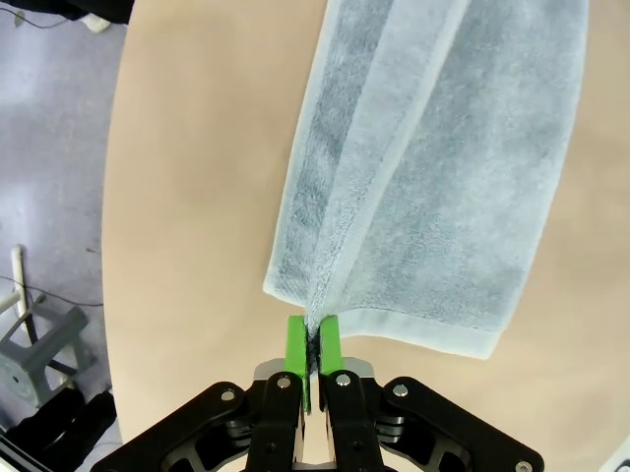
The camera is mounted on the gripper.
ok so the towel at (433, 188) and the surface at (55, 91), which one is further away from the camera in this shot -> surface at (55, 91)
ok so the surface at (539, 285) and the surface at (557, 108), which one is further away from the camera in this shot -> surface at (539, 285)
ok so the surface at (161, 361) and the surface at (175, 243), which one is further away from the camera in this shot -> surface at (161, 361)
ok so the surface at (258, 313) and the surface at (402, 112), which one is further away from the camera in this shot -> surface at (258, 313)
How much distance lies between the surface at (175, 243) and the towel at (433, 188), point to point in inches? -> 6.4
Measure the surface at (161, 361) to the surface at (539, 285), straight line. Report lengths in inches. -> 11.4
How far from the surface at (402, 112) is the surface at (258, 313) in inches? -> 6.1
